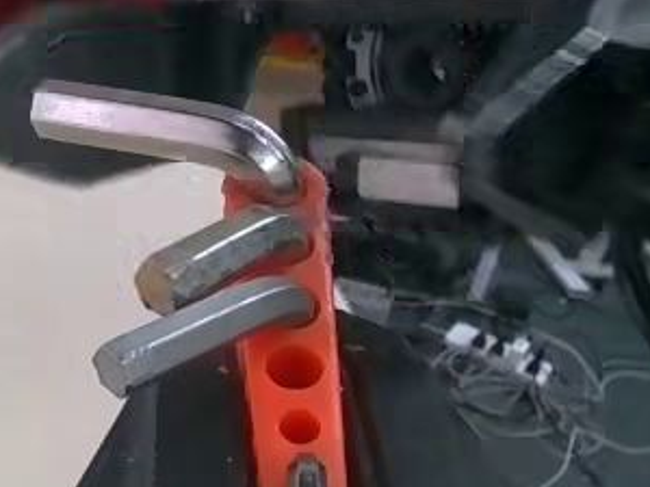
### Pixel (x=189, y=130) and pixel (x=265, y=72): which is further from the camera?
pixel (x=265, y=72)

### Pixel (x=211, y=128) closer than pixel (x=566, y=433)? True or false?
true

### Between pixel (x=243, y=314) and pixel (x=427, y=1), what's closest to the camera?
pixel (x=243, y=314)

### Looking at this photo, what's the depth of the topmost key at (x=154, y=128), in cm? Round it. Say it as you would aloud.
eight centimetres

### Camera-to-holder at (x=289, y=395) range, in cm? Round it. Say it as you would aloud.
seven centimetres

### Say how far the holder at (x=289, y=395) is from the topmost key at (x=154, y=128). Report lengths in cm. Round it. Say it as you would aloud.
three centimetres

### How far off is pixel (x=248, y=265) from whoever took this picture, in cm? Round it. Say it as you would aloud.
seven centimetres

